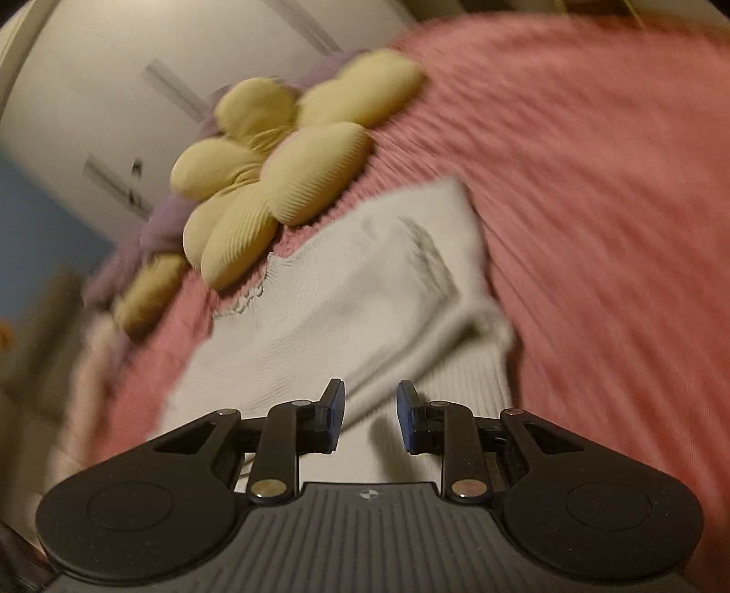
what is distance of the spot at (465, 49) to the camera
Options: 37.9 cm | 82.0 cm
37.9 cm
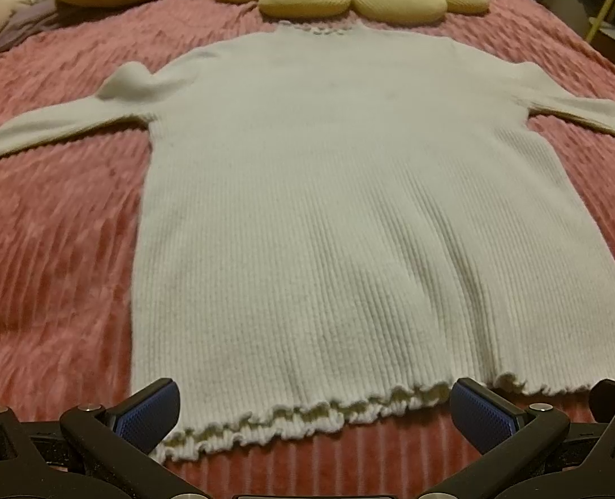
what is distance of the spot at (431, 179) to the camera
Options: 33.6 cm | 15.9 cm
33.6 cm
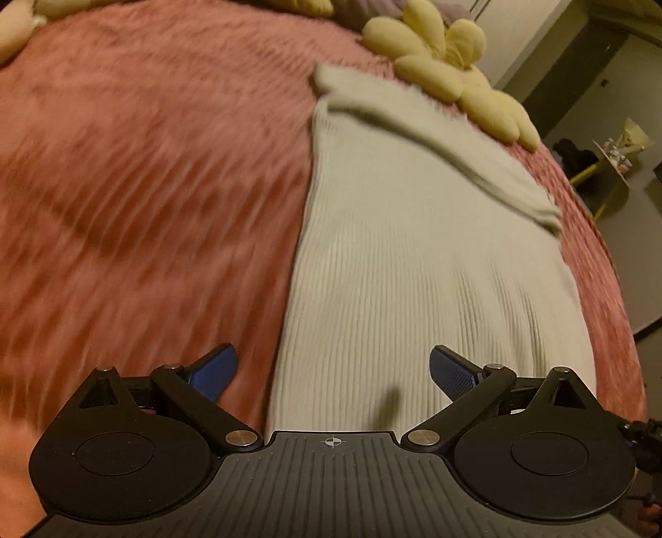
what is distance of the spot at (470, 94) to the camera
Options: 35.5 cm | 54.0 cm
54.0 cm
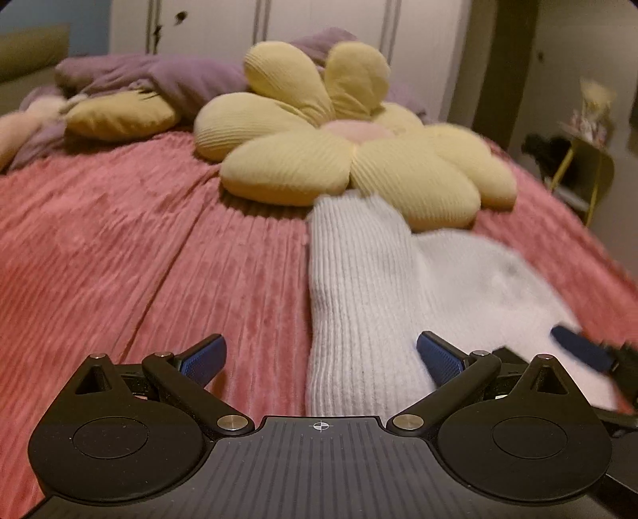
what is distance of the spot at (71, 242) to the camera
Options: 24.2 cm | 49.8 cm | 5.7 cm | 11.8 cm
24.2 cm
